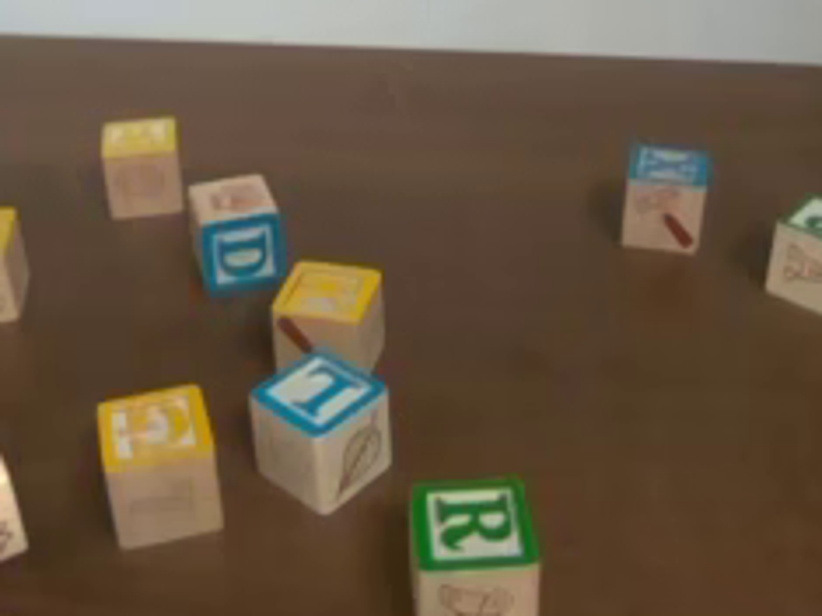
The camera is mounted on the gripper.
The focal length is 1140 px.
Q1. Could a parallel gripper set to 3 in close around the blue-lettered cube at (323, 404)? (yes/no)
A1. Yes.

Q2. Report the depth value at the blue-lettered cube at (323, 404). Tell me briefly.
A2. From where the picture was taken, the blue-lettered cube at (323, 404) is about 13.0 in away.

